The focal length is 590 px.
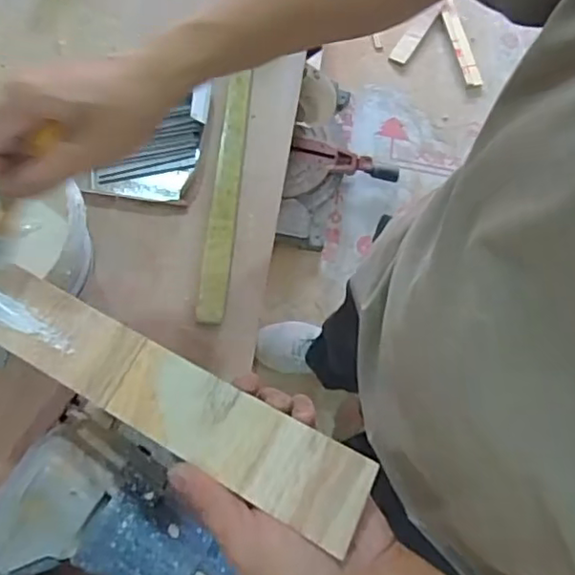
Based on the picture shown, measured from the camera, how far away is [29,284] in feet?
1.393

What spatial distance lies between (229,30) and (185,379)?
224 millimetres

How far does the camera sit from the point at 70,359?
1.353 ft

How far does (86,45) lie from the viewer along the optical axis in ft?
2.060

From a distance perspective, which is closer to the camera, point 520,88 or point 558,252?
point 558,252

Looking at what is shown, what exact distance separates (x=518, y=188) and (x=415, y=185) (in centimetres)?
118.2

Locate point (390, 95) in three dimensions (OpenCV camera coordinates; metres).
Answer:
(0.268, -0.515, 1.495)

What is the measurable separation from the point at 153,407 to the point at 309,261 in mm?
1029

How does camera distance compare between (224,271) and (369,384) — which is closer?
(369,384)

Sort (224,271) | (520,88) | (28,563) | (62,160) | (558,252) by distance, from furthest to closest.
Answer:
(224,271) → (28,563) → (62,160) → (520,88) → (558,252)

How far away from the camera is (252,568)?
359 millimetres

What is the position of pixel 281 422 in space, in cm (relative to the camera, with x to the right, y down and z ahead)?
(-0.5, 7.4, 38.4)

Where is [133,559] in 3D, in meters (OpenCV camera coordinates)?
(-0.114, 0.188, 0.486)

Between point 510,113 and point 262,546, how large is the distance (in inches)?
10.67

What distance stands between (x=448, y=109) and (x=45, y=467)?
133.3 cm

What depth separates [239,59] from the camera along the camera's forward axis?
1.204ft

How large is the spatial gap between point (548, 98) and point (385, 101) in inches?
50.53

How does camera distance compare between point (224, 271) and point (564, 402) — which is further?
point (224, 271)

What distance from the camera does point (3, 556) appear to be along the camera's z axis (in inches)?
18.63

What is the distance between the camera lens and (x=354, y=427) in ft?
4.066

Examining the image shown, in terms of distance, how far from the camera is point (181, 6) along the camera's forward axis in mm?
654

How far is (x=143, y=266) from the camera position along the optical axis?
595 mm

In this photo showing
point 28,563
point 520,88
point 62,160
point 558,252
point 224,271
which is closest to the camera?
point 558,252
